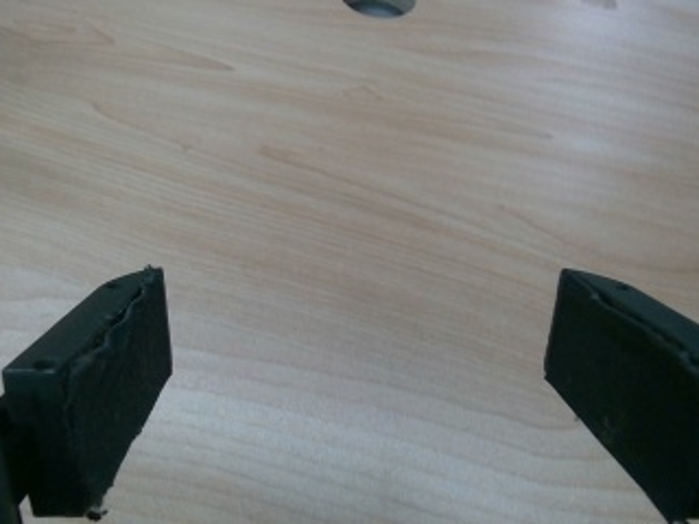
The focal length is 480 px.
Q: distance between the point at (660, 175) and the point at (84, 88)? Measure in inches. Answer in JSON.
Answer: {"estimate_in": 11.9}
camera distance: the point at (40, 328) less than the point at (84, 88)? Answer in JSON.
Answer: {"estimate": true}
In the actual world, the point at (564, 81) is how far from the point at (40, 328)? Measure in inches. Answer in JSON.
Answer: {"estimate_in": 11.7}
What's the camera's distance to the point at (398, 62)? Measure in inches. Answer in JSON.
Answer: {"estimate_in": 10.9}
